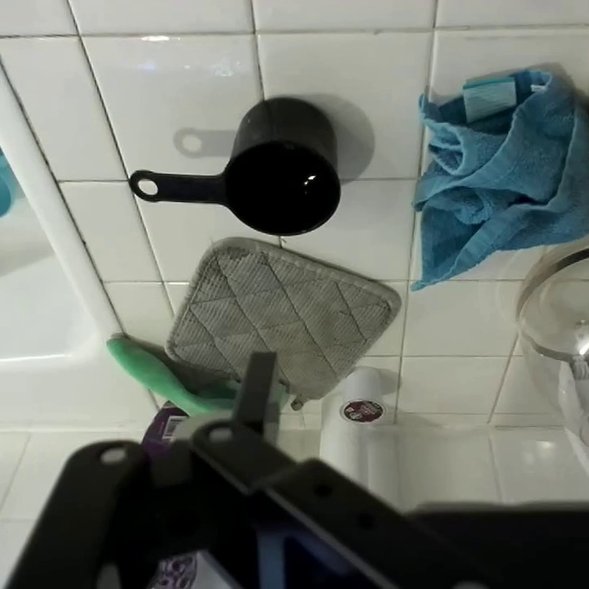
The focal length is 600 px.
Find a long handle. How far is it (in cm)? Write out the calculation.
Location: (157, 186)
Endpoints: (129, 185), (224, 188)
Span in the image = √((224 − 129)² + (188 − 185)²) = 95 px
Real span ≈ 6.5 cm
Depth = focal length × real span / span in the image = 600 × 6.5 / 95 = 41.1 cm
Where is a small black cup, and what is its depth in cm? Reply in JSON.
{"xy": [277, 185], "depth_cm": 40.6}
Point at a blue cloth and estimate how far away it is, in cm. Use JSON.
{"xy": [513, 189], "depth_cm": 38.5}
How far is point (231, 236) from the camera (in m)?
0.497
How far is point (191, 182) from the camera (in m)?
0.385
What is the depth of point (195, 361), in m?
0.605
